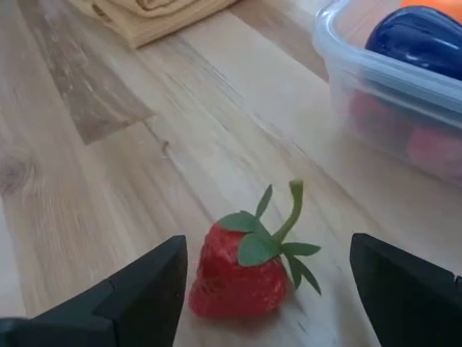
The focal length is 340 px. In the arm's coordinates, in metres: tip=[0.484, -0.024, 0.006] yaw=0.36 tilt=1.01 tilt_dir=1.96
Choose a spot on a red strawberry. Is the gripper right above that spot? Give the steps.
Red strawberry: at (244, 272)
Where the gripper would land: (269, 246)
Offset right in the picture: about -0.008 m
Offset up in the picture: about -0.010 m
Picture right, in the arm's axes = (cos(yaw), sin(yaw)) = (cos(0.36), sin(0.36)) = (0.936, 0.352)
Picture up, in the arm's axes = (-sin(yaw), cos(yaw)) = (-0.352, 0.936)
Move = offset right * picture right + offset up * picture up = -0.008 * (0.936, 0.352) + (-0.010) * (-0.352, 0.936) = (-0.004, -0.012) m
Target = tip + move = (0.484, -0.024) + (-0.004, -0.012) = (0.480, -0.036) m
Distance to move = sqrt((-0.004)^2 + (-0.012)^2) = 0.013 m
Lined up (within 0.02 m)? 0.013 < 0.02, so yes
